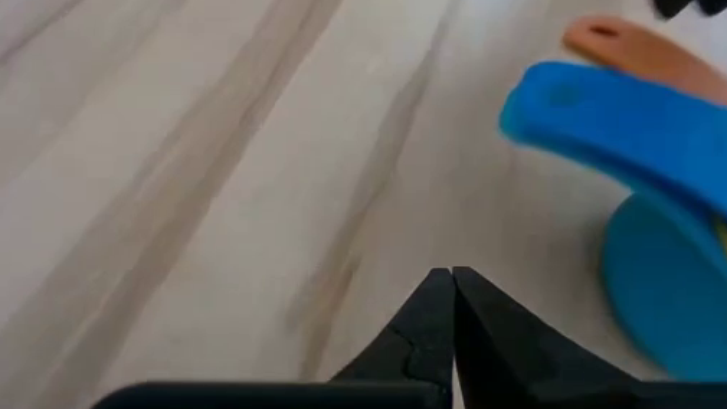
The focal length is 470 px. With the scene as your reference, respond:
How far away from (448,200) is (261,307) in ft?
0.250

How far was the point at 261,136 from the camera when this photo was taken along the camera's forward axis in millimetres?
161

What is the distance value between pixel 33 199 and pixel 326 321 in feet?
0.281

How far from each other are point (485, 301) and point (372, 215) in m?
0.079

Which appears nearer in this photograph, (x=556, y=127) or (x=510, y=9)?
(x=556, y=127)

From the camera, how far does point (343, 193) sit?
0.159m

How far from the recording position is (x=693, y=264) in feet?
0.426

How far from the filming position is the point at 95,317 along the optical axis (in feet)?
0.403

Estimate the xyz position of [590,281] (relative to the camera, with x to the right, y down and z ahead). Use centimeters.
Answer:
(8.7, 3.0, 17.1)

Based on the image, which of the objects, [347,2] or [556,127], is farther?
[347,2]

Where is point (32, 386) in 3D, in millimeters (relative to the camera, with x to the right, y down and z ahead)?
(-76, 42, 113)

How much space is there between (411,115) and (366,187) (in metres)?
0.040

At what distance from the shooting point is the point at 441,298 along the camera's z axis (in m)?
0.086

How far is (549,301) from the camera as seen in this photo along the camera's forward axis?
16.3 centimetres

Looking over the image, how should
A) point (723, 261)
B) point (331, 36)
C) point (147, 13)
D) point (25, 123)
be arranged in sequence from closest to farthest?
1. point (723, 261)
2. point (25, 123)
3. point (147, 13)
4. point (331, 36)

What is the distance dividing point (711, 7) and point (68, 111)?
0.224m

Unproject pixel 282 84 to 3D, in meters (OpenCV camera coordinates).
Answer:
(-0.029, -0.044, 0.174)

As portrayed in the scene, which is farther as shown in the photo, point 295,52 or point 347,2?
point 347,2

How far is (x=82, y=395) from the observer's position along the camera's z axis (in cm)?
11.5

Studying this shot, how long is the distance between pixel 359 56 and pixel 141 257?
0.111m

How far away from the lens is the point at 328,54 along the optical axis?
187 mm

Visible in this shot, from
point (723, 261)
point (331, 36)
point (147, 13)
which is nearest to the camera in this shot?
point (723, 261)

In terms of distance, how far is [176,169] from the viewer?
0.147m
